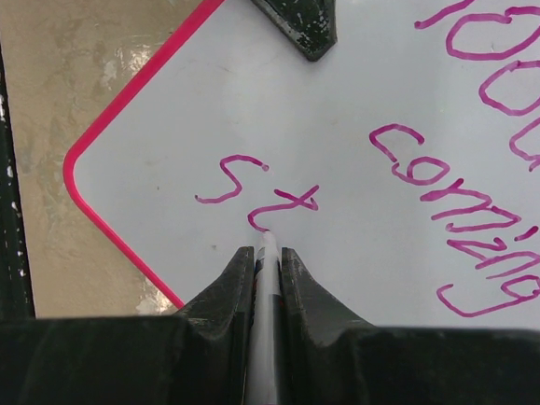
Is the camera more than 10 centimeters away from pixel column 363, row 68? Yes.
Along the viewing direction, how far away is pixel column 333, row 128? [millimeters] 155 millimeters from the camera.
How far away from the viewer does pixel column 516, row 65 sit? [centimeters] Looks like 13.2 centimeters.
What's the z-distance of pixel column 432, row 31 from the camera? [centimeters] I'd estimate 13.3 centimeters.
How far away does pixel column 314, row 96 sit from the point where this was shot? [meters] Somewhere near 0.152 meters.
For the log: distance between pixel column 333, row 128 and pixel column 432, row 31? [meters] About 0.050 meters apart.
